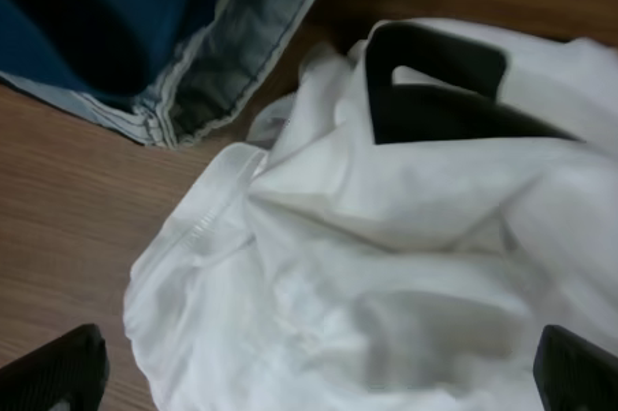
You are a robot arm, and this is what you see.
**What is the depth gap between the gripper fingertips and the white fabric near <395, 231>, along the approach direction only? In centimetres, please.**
10.3cm

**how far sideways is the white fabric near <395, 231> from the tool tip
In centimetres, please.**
right by 3.3cm

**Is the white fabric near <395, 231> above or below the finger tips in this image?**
above

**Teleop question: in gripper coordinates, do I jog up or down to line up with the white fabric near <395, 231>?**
down

